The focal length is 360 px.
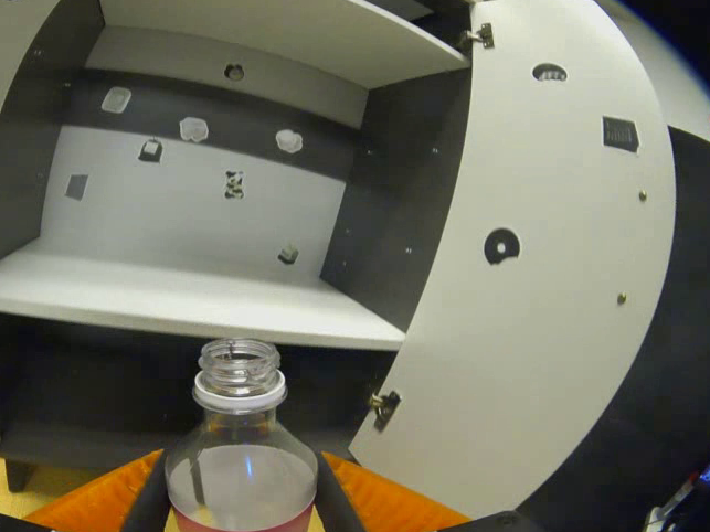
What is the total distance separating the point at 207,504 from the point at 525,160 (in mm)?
386

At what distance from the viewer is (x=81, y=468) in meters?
0.203

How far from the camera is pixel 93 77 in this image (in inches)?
13.67

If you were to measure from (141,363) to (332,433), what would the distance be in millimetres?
293

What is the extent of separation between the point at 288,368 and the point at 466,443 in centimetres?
32.8

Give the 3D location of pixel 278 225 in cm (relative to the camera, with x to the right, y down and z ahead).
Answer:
(-12.2, -7.6, 56.8)

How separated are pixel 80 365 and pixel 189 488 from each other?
1.335 ft

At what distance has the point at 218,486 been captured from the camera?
0.288 ft

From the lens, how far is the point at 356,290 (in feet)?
1.692

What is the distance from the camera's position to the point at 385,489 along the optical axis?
0.103 metres

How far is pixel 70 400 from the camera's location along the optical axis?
0.279m

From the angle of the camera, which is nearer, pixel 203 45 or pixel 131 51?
pixel 131 51

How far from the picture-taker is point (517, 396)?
10.33 inches

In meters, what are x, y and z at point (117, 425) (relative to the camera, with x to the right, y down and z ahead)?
(-0.248, 0.198, 0.281)

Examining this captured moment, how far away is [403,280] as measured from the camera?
1.441 ft

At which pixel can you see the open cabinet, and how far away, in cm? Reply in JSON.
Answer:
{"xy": [193, 300], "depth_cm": 31.2}

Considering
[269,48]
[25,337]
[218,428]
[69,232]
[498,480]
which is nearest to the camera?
[218,428]

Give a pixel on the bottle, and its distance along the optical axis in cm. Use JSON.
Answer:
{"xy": [241, 481], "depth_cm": 9.0}
